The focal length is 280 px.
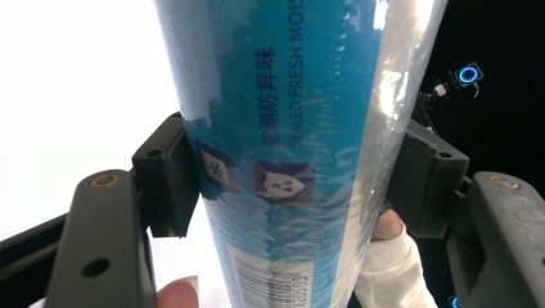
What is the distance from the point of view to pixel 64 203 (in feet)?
0.629

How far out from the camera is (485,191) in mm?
69

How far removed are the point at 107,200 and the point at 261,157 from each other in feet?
0.128

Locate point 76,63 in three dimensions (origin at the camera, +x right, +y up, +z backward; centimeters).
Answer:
(-18.4, 8.5, -25.9)

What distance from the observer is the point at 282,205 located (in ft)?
0.253

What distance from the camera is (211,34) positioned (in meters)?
0.055

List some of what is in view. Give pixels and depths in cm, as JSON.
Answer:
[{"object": "roll", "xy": [283, 96], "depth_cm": 5.9}]

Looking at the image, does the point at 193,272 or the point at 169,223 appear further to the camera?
the point at 193,272

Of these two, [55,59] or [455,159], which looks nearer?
[455,159]

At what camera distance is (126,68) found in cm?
31.5

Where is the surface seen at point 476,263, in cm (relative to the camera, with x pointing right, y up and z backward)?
(5.2, -2.8, -7.0)

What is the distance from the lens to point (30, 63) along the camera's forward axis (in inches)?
8.70

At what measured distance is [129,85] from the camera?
30.6cm

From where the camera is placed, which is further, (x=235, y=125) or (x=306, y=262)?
(x=306, y=262)

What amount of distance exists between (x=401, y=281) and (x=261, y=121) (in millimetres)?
396

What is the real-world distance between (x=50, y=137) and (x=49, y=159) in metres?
0.019

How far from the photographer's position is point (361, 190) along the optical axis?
0.262ft

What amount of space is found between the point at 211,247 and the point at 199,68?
10.29 inches
